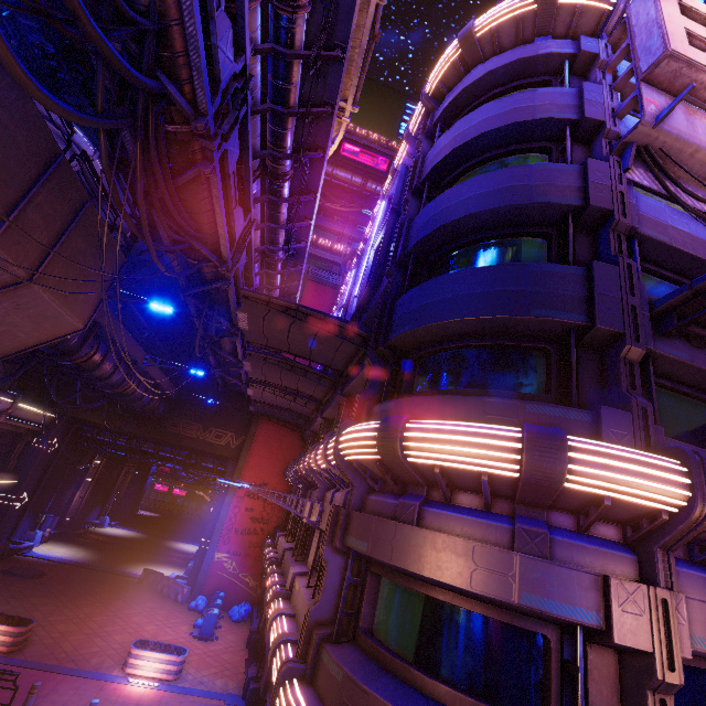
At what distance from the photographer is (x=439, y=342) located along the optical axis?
8094 mm

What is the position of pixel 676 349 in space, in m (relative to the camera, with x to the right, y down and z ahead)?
(6.36, -0.08, 6.93)

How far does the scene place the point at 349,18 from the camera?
869cm

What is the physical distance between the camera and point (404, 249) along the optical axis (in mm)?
10484

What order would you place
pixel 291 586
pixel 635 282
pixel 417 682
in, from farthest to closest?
pixel 291 586 → pixel 635 282 → pixel 417 682

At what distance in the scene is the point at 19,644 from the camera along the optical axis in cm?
1353

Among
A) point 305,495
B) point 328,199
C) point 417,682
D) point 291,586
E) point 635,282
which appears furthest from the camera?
point 328,199

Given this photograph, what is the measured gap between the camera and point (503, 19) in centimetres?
1102

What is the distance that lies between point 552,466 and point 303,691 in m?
5.80

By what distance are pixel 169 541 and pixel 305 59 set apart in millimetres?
45910

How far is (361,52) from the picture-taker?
13773 millimetres

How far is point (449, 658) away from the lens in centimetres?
547

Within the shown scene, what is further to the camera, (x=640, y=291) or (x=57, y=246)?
(x=57, y=246)

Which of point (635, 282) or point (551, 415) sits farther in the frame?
point (635, 282)

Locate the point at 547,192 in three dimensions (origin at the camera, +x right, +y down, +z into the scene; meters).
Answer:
(4.39, -3.62, 7.95)

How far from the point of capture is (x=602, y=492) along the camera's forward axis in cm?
489

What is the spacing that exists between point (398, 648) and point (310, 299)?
28.4m

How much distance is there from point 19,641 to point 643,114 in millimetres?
25700

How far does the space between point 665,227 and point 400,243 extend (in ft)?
21.0

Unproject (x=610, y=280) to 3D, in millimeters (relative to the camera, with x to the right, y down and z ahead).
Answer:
(4945, -1387, 6777)

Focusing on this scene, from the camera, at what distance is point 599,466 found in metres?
4.86

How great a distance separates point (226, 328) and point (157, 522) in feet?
150

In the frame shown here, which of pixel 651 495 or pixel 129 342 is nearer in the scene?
pixel 651 495
